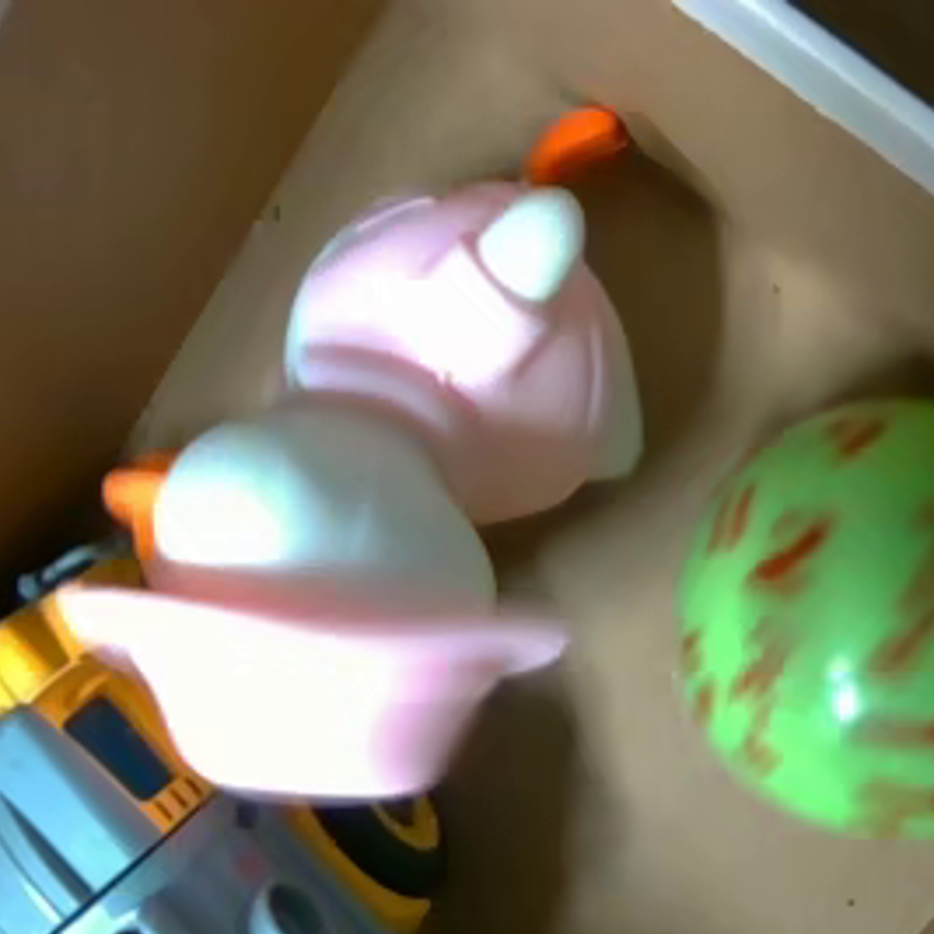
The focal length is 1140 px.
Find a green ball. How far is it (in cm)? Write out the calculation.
Location: (904, 589)
Opposite edges: (904, 404), (904, 834)
Size in the image = 834 - 404 = 430 px
Physical size ~ 6.4 cm
Distance from the camera = focal length * physical size / size in the image = 1140 * 6.4 / 430 = 17.0 cm
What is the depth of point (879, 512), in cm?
16.1
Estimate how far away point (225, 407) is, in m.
0.215
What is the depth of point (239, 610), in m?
0.146
